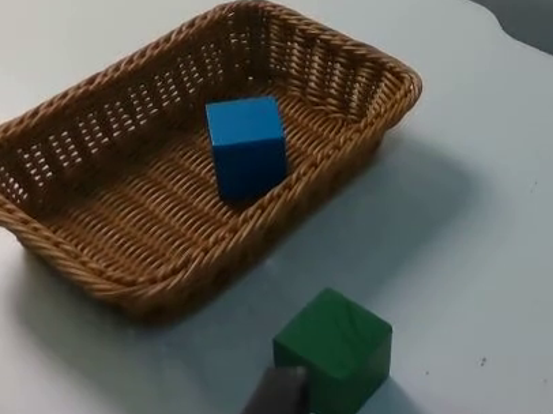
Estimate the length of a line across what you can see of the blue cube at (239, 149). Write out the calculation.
True size: about 4.9 cm
Edges: (213, 154), (284, 142)
Size in the image = sqrt((284 - 213)^2 + (154 - 142)^2) = 72 px
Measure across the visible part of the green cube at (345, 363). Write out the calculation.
True size: about 6.8 cm
Edges: (293, 317), (376, 390)
Size in the image = sqrt((376 - 293)^2 + (390 - 317)^2) = 111 px
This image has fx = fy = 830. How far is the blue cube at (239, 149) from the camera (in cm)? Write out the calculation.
Distance from the camera = focal length * true size / size in the image = 830 * 4.9 / 72 = 56.5 cm
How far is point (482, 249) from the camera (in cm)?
58.4
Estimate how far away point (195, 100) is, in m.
0.676
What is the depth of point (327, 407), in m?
0.472
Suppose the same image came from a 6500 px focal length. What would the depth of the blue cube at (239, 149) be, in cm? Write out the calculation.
Distance from the camera = focal length * true size / size in the image = 6500 * 4.9 / 72 = 442.4 cm
